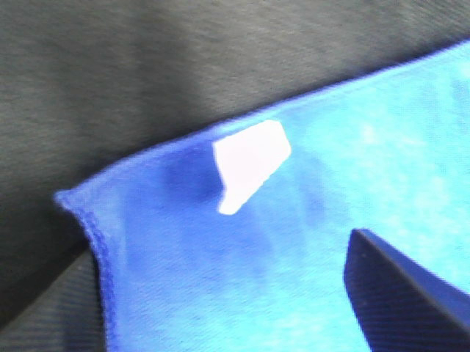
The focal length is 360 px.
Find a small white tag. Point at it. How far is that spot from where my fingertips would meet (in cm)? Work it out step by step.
Where the fingertips would meet: at (233, 255), depth ~ 12.1 cm
Small white tag: at (250, 165), depth ~ 13.5 cm
Ahead = object depth - fingertip depth = 13.5 - 12.1 = 1.4 cm
Right of the fingertips ~ 0.6 cm
Down from the fingertips ~ -3.0 cm
Distance = sqrt(ahead**2 + right**2 + down**2) = sqrt(1.4**2 + 0.6**2 + (-3.0)**2) = 3.4 cm
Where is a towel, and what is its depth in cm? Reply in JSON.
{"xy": [367, 147], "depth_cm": 15.1}
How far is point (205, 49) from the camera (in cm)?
13.0
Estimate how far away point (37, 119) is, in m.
0.115
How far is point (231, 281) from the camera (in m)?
0.136
